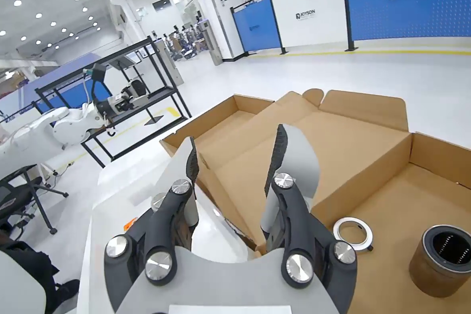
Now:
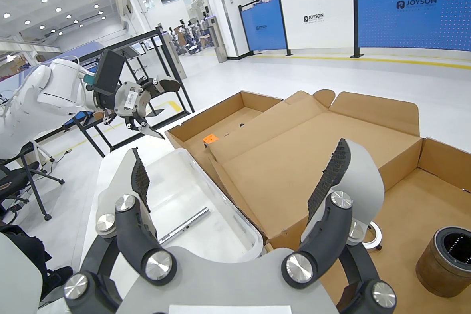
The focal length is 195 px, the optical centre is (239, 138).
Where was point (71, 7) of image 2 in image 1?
[66, 21]
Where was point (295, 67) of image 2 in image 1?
[290, 65]
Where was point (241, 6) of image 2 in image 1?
[232, 8]
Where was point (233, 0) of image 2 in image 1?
[224, 3]
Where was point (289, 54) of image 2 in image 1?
[283, 52]
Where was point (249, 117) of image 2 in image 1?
[243, 120]
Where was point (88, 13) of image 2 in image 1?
[83, 25]
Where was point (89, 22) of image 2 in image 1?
[85, 34]
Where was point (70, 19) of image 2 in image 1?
[66, 33]
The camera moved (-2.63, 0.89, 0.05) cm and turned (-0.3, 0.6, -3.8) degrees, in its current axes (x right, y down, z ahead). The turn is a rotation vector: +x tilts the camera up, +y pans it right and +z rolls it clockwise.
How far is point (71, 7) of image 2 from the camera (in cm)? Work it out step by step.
In image 1: (66, 21)
Lens distortion: too large to triangulate
Estimated depth ≈ 471.6 cm
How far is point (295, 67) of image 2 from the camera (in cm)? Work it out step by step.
In image 1: (290, 65)
Lens distortion: small
Without the rotation = (290, 65) rotated by (0.3, -0.6, 3.8) degrees = (293, 68)
Disparity in x = 293 - 295 = -2 px, too small to triangulate
Estimated depth ≈ 291.6 cm
